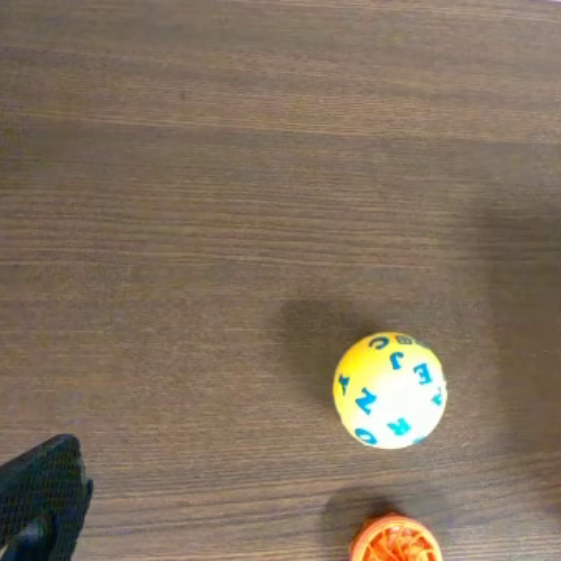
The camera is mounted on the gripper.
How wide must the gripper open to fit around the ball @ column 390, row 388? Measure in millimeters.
roughly 63 mm
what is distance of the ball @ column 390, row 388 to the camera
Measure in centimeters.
roughly 27.1 cm
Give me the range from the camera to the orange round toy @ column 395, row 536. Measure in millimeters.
roughly 289 mm
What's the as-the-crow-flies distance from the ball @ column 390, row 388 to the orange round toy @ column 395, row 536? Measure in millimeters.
roughly 91 mm
